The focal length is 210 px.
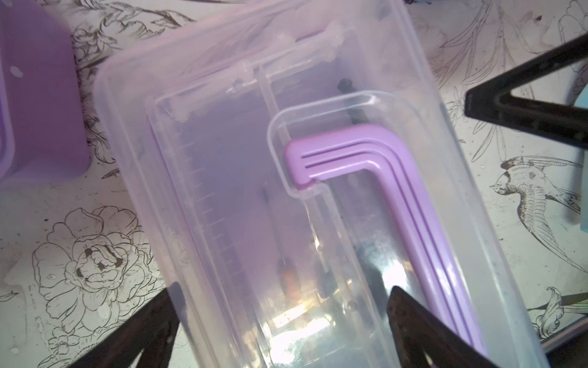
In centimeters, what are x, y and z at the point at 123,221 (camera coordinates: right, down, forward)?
(-15.6, 3.7, 19.9)

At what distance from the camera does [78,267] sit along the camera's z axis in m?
0.19

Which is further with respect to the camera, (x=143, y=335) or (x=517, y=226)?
(x=517, y=226)

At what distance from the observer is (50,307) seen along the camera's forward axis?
191 mm

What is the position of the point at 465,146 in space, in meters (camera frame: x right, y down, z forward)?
(0.203, -0.036, 0.230)

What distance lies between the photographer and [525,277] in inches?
9.17

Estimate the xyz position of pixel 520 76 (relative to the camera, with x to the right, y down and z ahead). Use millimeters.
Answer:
(127, -52, 110)

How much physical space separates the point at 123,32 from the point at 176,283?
23.7 cm

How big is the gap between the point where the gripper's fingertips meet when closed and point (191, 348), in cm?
17.0

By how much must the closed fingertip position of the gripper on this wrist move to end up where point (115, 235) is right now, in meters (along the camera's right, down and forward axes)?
(-0.162, -0.001, 0.102)

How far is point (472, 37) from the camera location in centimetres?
23.5

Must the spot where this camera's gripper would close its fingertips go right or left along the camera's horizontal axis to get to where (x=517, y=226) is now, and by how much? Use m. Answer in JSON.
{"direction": "right", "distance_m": 0.265}

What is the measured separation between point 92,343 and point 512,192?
1.514 feet

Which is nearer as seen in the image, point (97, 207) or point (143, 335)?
point (143, 335)

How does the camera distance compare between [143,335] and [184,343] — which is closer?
[143,335]

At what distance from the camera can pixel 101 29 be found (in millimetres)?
201

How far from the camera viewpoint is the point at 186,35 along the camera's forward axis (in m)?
0.21

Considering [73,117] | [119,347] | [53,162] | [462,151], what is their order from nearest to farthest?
[119,347], [53,162], [73,117], [462,151]

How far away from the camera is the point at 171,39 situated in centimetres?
20.6

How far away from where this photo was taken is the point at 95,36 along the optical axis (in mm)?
200

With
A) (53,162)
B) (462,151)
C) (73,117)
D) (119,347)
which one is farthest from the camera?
(462,151)

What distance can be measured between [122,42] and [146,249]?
191 millimetres

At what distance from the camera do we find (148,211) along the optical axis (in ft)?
0.66

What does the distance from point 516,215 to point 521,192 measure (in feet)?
0.08

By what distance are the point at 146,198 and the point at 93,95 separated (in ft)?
0.35

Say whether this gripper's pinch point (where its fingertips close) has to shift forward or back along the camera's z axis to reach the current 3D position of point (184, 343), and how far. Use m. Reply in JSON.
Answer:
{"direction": "forward", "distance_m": 0.104}

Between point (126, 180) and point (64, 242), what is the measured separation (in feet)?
0.25
